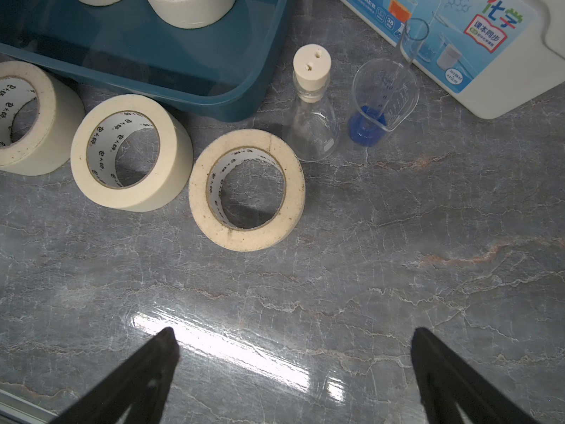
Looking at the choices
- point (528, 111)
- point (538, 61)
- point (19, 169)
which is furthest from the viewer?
point (19, 169)

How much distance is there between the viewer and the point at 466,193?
25.3 cm

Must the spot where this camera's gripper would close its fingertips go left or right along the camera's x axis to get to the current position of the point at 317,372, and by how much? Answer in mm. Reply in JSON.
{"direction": "right", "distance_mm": 32}

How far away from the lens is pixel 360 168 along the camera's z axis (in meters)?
0.267

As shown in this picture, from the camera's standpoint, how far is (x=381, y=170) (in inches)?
10.40

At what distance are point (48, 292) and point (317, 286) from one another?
30.5cm

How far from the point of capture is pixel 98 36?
313 millimetres

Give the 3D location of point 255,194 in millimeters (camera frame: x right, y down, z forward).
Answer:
(-30, -20, 276)

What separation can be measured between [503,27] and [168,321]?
394 millimetres

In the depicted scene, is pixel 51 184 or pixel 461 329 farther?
pixel 51 184

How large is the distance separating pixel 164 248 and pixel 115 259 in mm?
57

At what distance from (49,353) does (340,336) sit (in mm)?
318

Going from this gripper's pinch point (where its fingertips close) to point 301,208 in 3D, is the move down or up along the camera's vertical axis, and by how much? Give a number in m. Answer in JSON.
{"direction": "up", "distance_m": 0.051}

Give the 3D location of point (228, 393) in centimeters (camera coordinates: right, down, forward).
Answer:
(-5.5, 17.4, 25.3)

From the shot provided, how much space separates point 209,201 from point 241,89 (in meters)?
0.105

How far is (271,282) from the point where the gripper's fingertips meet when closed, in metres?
0.168

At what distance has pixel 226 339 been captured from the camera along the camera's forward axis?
259 mm

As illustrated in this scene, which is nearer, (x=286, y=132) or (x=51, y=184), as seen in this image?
(x=286, y=132)

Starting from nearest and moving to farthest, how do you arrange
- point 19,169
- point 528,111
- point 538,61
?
point 538,61
point 528,111
point 19,169

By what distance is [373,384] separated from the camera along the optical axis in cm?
24.0

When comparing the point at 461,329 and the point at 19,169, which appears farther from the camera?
the point at 19,169

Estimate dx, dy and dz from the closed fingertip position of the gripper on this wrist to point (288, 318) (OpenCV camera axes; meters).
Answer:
(0.002, 0.056, 0.159)

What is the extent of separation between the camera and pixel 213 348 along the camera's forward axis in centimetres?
26.0

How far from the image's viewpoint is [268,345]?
0.254 m

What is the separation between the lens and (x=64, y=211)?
11.61 inches

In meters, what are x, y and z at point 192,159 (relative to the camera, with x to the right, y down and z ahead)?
(-0.105, -0.059, 0.286)

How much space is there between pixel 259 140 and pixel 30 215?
0.957 ft
